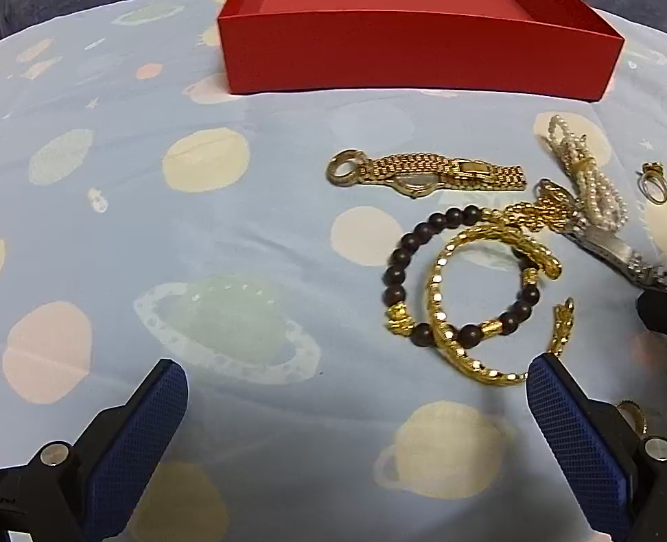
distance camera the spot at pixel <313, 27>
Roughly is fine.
7 inches.
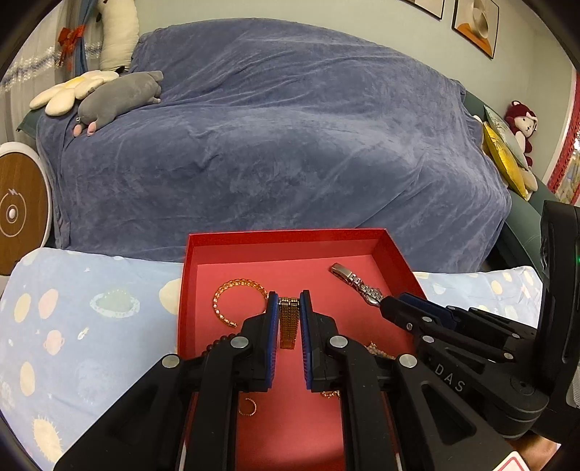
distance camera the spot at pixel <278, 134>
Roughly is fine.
24 inches.
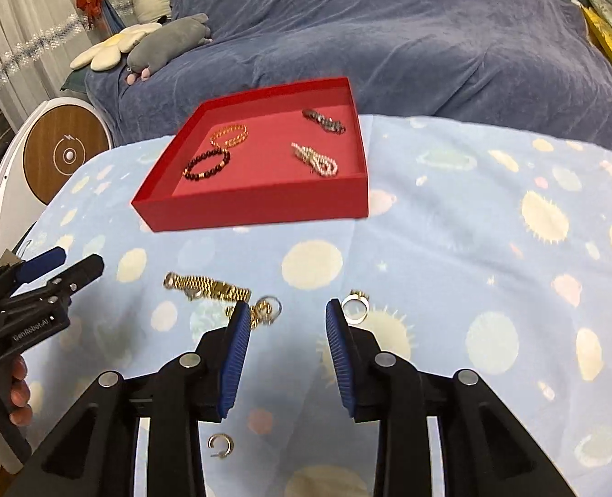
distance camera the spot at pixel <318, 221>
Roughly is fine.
10 inches.
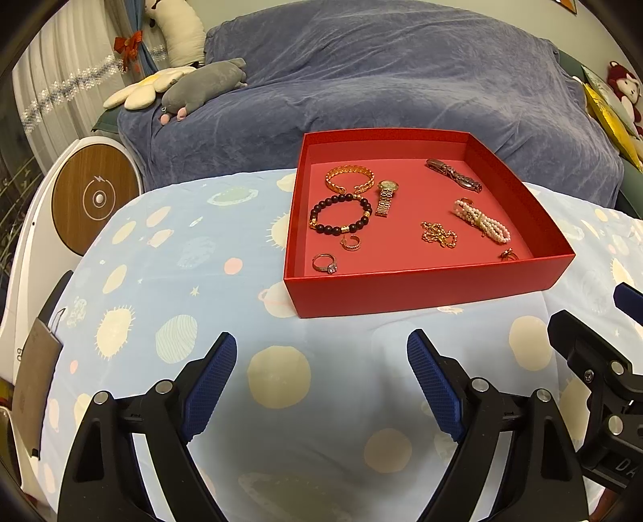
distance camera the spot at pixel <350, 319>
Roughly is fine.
7 inches.
